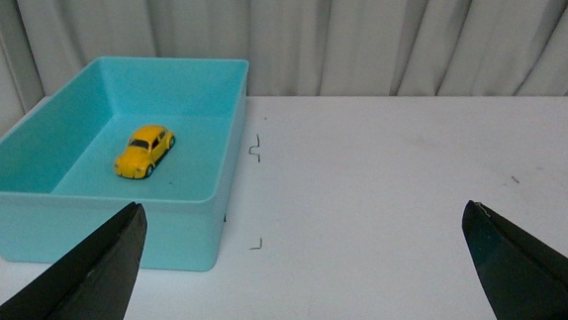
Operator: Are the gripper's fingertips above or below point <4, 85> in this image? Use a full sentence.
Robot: The gripper's fingertips appear below point <4, 85> in the image.
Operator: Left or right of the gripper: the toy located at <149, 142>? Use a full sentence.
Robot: Aligning the TCP with the toy located at <149, 142> requires a shift to the left.
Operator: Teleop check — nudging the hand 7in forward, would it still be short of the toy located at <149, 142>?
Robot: Yes.
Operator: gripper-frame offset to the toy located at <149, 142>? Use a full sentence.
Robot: The TCP reaches the toy located at <149, 142> after a tool-frame translation of 6.0in left, 8.0in down and 13.6in forward.
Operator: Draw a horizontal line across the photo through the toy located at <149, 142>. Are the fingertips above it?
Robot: No.
